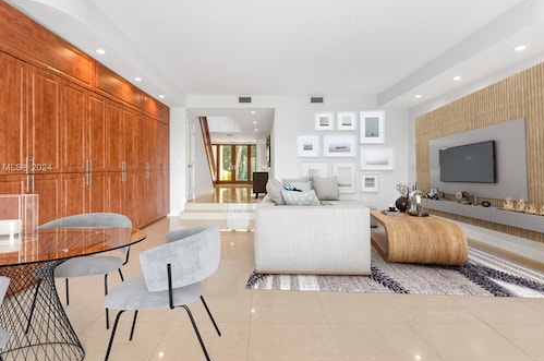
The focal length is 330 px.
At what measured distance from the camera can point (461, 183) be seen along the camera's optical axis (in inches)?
217

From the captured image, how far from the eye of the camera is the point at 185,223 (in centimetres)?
677

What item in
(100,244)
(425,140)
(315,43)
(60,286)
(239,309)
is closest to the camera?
(100,244)

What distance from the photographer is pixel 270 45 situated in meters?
4.36

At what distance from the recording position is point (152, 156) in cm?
644

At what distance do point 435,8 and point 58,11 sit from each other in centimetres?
367

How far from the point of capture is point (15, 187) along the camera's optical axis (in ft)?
9.47

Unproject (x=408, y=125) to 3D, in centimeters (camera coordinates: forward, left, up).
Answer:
(750, -308, 124)

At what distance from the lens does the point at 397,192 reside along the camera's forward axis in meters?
7.55

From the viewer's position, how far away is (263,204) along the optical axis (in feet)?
13.2

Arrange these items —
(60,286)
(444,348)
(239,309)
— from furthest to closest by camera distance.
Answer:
(60,286), (239,309), (444,348)

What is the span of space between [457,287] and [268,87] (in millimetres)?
4914

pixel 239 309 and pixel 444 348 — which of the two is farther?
pixel 239 309

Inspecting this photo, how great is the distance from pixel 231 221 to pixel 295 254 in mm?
3310

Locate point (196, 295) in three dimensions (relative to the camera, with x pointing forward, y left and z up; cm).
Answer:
(185, 42, -64)

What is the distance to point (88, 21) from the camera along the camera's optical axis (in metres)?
3.14

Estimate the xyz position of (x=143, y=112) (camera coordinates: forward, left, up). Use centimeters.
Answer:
(597, 239, 126)

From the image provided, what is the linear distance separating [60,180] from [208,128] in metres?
8.40

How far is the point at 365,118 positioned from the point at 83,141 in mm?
5720

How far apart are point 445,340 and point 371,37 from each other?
3.47m

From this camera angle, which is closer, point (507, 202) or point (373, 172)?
point (507, 202)

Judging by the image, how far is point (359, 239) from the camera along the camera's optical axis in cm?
340

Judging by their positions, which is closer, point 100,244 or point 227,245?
point 100,244
